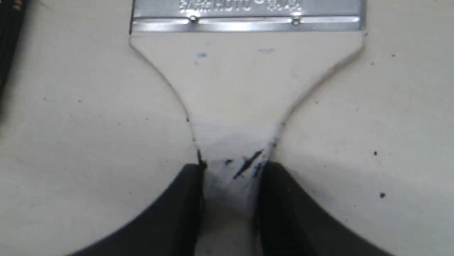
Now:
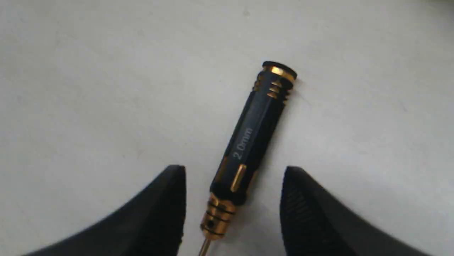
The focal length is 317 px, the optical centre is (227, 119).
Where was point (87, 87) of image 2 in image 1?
out of view
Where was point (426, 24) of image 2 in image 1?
out of view
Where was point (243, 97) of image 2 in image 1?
out of view
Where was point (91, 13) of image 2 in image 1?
out of view
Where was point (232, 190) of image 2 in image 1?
out of view
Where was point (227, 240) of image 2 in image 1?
out of view
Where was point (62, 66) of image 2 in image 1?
out of view
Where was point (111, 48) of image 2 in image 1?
out of view
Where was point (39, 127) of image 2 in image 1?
out of view
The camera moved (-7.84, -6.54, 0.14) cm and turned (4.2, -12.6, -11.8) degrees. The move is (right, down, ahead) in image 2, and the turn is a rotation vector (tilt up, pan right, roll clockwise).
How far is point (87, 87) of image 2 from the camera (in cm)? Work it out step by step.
Same point in image 1: out of view, so can't triangulate
Estimated depth ≈ 20.8 cm
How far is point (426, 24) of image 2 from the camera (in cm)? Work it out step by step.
Same point in image 1: out of view, so can't triangulate
Estimated depth ≈ 14.4 cm
